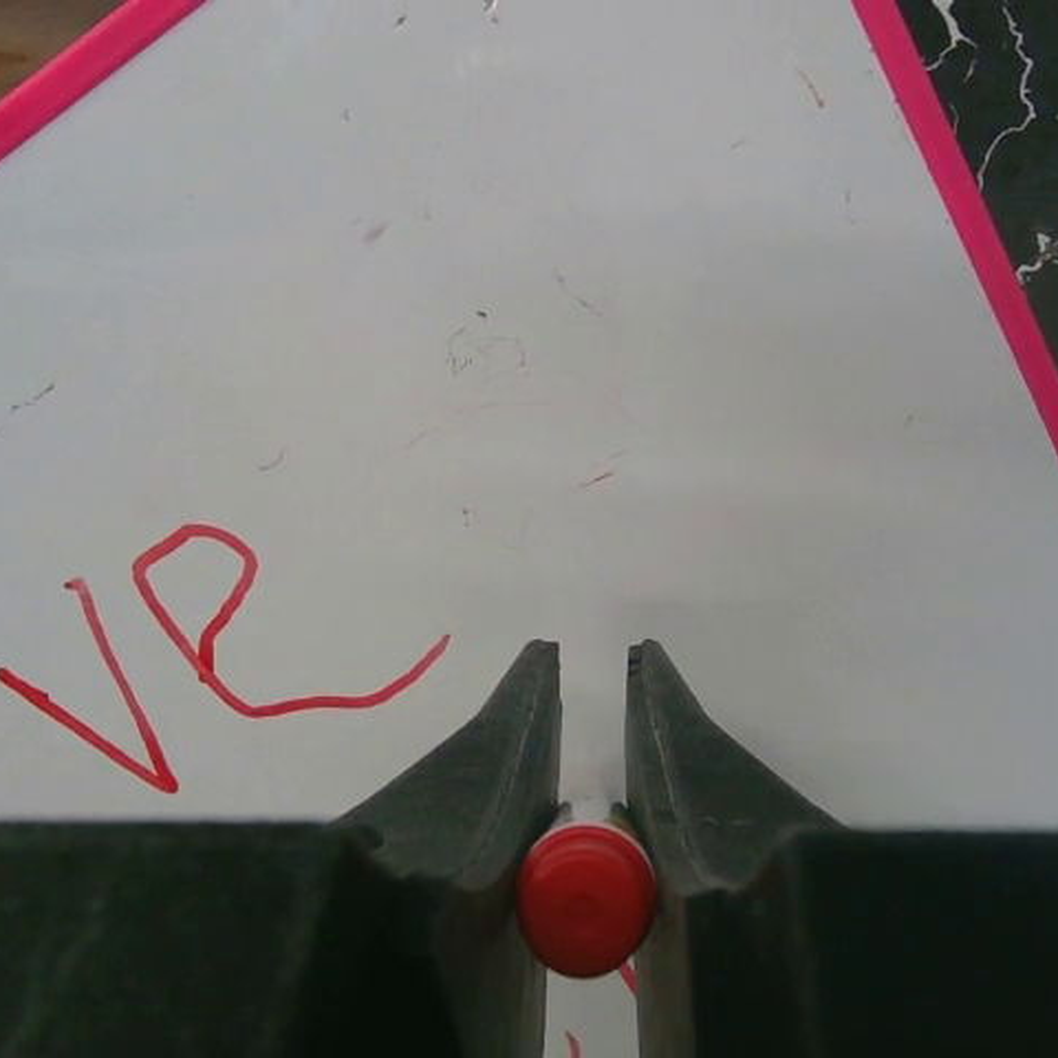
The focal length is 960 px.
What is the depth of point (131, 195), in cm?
14.2
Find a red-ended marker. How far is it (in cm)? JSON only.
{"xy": [587, 876], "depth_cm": 8.5}
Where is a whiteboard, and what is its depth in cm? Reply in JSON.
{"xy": [444, 336], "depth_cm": 15.6}
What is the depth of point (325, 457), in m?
0.16
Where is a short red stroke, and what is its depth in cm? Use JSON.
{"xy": [197, 651], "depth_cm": 17.4}
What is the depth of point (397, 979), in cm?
4.9
